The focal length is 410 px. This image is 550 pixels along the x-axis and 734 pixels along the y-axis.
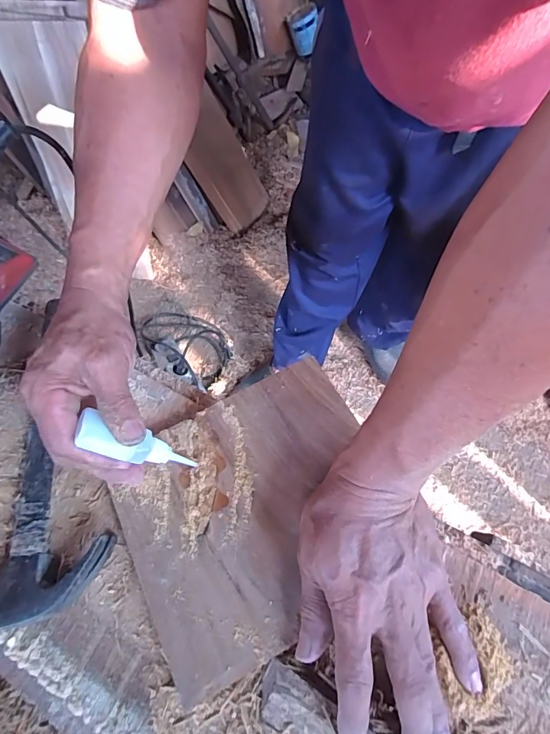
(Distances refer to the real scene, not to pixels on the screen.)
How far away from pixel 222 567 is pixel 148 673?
0.085 meters

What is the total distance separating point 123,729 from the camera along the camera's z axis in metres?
0.273

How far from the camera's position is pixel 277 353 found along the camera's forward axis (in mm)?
971

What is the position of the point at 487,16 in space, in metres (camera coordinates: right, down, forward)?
(0.114, -0.188, 0.221)

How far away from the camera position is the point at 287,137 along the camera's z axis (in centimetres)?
148.2

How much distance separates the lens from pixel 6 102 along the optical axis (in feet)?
3.231

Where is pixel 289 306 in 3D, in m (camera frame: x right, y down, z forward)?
(0.033, -0.134, 0.917)

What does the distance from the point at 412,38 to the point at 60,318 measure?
310mm

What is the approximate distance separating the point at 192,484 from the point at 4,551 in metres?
0.164

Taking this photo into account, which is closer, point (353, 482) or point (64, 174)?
point (353, 482)

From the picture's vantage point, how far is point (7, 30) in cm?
81.1

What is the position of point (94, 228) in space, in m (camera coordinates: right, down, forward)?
(-0.131, -0.100, 0.298)

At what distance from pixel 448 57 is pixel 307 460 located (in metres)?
0.289

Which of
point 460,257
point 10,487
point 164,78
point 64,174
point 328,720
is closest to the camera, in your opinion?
point 460,257

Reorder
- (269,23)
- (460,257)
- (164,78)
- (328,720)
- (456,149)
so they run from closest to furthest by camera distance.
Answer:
(460,257), (328,720), (164,78), (456,149), (269,23)

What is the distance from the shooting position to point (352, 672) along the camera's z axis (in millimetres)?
233

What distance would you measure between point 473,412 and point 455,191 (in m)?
0.478

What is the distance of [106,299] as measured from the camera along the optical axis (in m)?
0.299

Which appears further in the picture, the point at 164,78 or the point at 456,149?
the point at 456,149

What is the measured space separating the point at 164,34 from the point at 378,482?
349mm

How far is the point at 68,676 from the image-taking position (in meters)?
0.289

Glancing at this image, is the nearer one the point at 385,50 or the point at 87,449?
the point at 87,449

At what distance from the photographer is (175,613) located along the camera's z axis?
282mm
